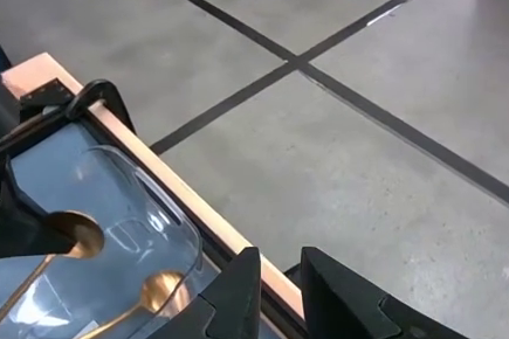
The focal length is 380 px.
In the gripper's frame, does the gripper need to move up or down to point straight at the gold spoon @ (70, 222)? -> down
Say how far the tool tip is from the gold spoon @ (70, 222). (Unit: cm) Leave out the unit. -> 22.6
